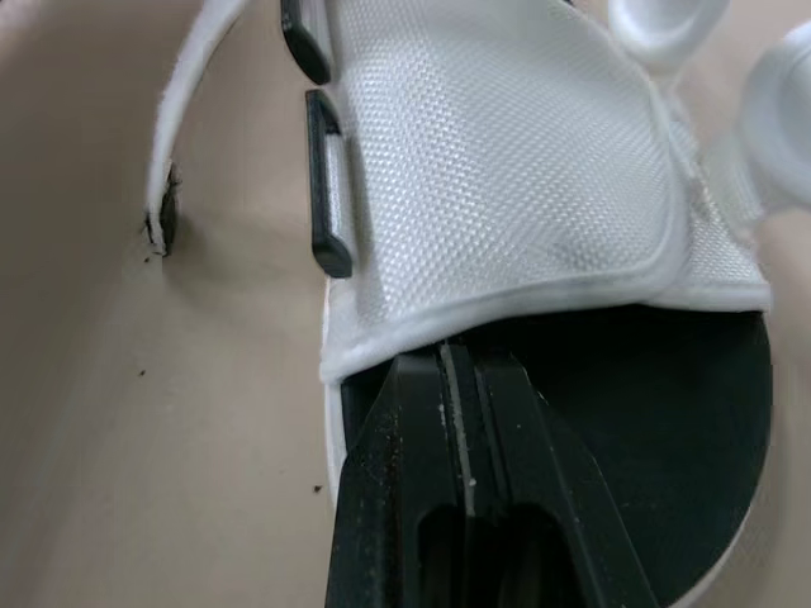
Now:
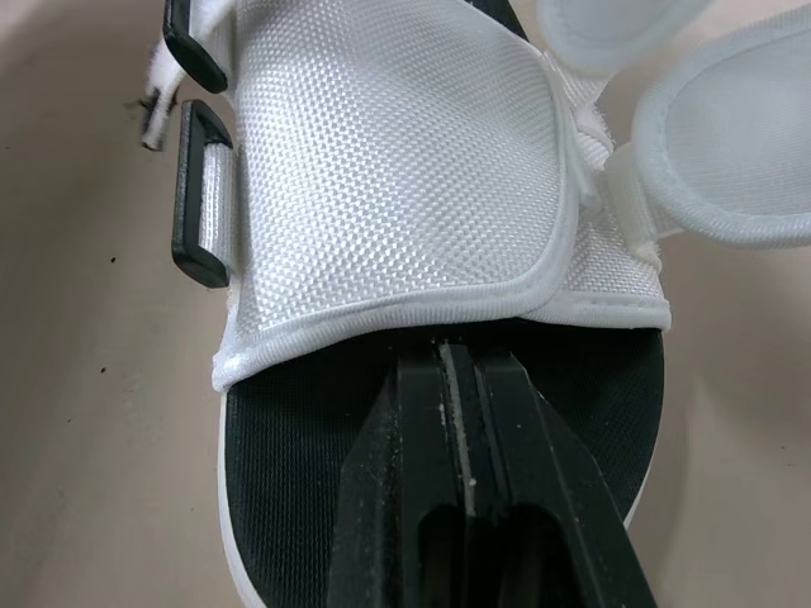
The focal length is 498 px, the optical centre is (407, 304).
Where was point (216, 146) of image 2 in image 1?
[332, 135]
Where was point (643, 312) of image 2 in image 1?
[747, 294]
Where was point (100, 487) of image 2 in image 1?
[213, 477]
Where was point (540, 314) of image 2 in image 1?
[661, 299]
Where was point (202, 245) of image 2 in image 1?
[335, 234]
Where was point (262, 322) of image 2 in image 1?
[390, 311]
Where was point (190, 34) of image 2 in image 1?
[302, 22]
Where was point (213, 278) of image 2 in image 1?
[341, 267]
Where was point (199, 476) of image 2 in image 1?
[308, 467]
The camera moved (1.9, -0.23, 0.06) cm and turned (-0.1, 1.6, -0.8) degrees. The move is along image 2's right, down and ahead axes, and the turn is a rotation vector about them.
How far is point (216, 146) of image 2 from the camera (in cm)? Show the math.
Match in image 1: (332, 135)
Lens distortion: small
Corrected for the turn = (332, 135) rotated by (0.1, -1.6, 0.8) degrees = (320, 132)
Shift in x = 320 - 216 = 104 px
Pixels from centre = 320 - 407 = -87 px
Depth = (focal length · move right - pixels from centre · move ahead) / shift = (498 · 1.9 - (-87) · 0.06) / 104 = (946.2 - (-5.22)) / 104 = 951.42 / 104 = 9.1 cm
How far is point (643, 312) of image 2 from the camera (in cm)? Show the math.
Match in image 1: (747, 294)
Lens distortion: small
Corrected for the turn = (747, 294) rotated by (0.1, -1.6, 0.8) degrees = (727, 298)
Shift in x = 727 - 643 = 84 px
Pixels from centre = 727 - 407 = 320 px
Depth = (focal length · move right - pixels from centre · move ahead) / shift = (498 · 1.9 - 320 · 0.06) / 84 = (946.2 - 19.2) / 84 = 927 / 84 = 11.0 cm
